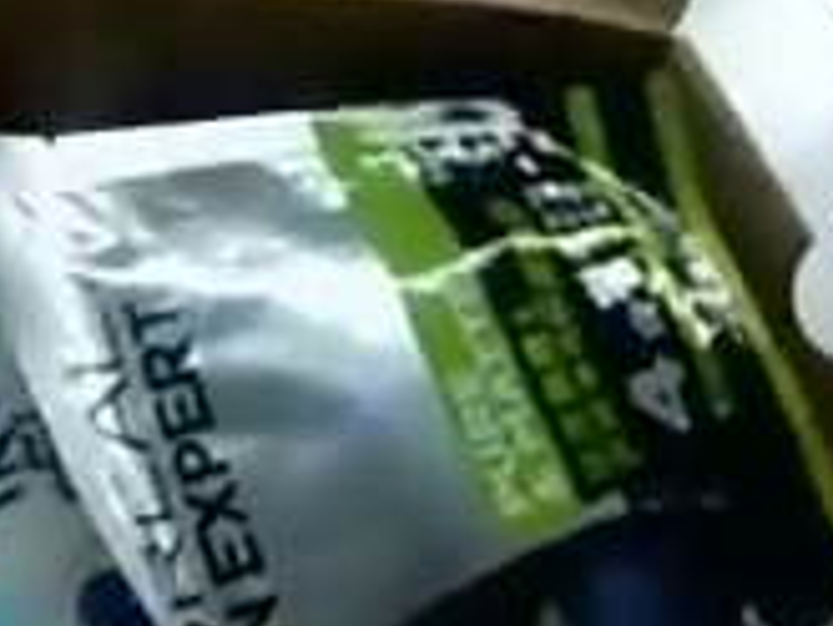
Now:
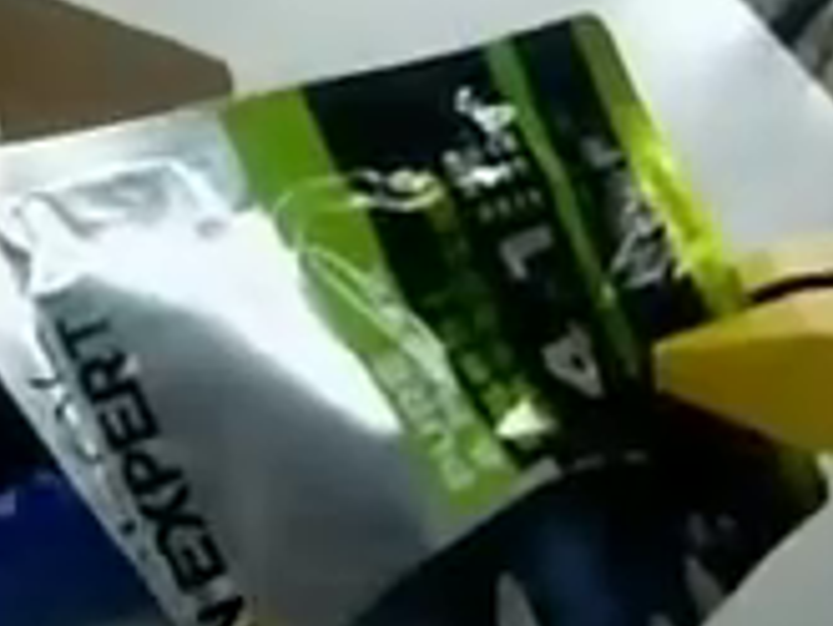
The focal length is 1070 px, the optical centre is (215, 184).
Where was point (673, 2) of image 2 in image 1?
[825, 30]
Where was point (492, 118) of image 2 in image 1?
moved
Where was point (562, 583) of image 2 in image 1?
moved
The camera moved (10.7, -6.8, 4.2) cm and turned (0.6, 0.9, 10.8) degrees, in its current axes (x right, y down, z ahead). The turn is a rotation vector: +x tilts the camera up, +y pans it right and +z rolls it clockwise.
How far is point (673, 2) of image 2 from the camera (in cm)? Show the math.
Same point in image 1: (825, 30)
Lens distortion: too large to triangulate
Depth ~ 65.9 cm
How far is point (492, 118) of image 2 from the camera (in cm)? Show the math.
Same point in image 1: it moved, so can't triangulate
Depth ~ 19.3 cm
